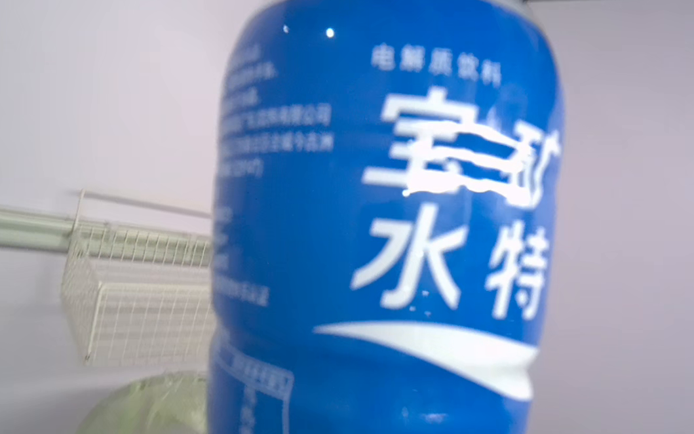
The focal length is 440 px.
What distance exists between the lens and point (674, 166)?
27.84 inches

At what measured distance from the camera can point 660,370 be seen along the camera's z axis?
2.220 ft

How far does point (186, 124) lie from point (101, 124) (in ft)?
0.326

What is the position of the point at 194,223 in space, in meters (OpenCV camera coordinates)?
(-0.214, 0.010, 0.615)

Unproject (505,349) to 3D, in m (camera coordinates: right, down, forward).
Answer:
(0.023, 0.018, 0.064)

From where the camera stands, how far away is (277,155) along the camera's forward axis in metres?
0.064

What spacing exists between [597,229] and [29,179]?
2.736ft

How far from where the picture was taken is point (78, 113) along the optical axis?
19.44 inches

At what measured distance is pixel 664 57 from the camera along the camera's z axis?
2.424 ft

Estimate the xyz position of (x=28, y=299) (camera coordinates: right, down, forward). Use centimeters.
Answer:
(-37.8, 9.2, 51.0)

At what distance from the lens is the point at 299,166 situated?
6.2 centimetres

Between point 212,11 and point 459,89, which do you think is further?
point 212,11

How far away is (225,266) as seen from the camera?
7.0cm

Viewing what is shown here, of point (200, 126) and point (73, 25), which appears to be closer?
point (73, 25)

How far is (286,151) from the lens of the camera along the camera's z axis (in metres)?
0.063

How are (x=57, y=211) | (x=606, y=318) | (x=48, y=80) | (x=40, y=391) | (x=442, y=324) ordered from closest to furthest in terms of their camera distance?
1. (x=442, y=324)
2. (x=48, y=80)
3. (x=57, y=211)
4. (x=40, y=391)
5. (x=606, y=318)

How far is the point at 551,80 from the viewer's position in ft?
0.229

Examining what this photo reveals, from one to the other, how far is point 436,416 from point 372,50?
47mm

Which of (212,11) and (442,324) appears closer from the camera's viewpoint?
(442,324)

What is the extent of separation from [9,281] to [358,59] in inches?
23.16

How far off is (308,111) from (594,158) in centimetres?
85.5

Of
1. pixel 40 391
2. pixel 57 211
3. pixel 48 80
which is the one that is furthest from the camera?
pixel 40 391
